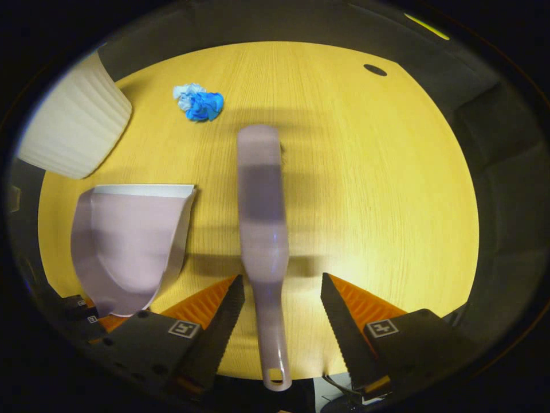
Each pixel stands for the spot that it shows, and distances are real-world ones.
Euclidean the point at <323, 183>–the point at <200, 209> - 0.13 meters
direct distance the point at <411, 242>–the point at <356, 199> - 0.09 meters
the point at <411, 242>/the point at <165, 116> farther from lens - The point at <165, 116>
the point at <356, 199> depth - 0.18 meters
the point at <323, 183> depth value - 0.18 meters
